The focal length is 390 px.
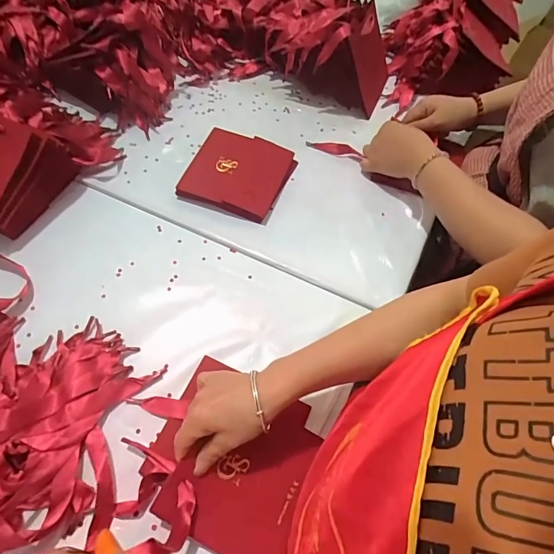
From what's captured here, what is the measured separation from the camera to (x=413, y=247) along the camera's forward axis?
549 millimetres

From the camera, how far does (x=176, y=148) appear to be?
2.089ft

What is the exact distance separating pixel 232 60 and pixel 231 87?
0.07 meters

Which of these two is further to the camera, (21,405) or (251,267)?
(251,267)

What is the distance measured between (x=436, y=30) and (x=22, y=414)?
84.6 cm

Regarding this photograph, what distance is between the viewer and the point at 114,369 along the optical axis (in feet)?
1.47

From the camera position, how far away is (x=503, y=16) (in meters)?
0.81

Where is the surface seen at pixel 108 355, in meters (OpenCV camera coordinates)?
(-0.198, 0.092, 0.453)

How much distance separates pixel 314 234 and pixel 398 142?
18.0 cm

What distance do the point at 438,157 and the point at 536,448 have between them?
17.46 inches

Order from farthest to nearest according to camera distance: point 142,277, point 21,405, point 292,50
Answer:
point 292,50
point 142,277
point 21,405

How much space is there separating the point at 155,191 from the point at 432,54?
21.28 inches

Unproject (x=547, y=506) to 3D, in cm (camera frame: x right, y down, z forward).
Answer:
(9.3, 7.9, 13.3)

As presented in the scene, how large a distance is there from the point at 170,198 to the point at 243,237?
0.420 ft

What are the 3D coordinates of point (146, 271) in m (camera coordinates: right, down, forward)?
(-0.178, -0.008, 0.528)

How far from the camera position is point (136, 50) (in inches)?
24.28

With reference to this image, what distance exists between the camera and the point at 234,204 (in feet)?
1.82

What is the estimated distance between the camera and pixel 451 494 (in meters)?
0.15

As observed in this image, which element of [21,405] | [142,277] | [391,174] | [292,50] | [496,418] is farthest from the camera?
[292,50]

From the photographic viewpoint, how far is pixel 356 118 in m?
0.70

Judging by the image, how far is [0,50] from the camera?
2.073ft

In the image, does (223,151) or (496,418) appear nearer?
(496,418)

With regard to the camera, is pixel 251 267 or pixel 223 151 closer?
pixel 251 267
